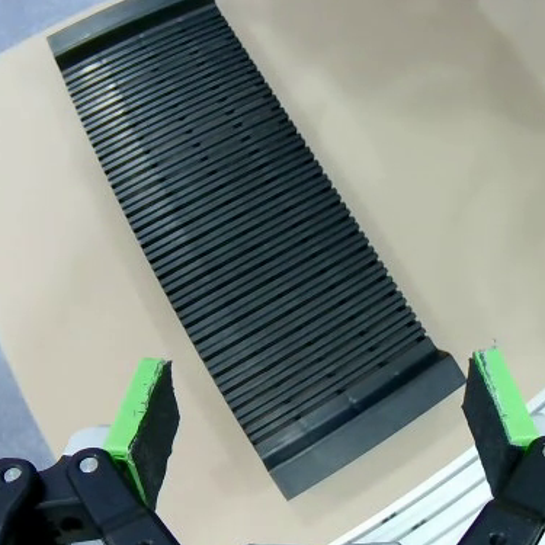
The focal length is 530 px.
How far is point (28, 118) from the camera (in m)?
0.476
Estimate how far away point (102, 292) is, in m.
0.439
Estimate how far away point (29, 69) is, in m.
0.492
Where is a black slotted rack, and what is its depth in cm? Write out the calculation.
Location: (237, 227)
Edges: (157, 277), (325, 173)
Apparent size = √((325 - 157)² + (277 - 173)²) = 198 px
True size ≈ 17.7 cm
Distance = focal length × true size / apparent size = 530 × 17.7 / 198 = 47.4 cm
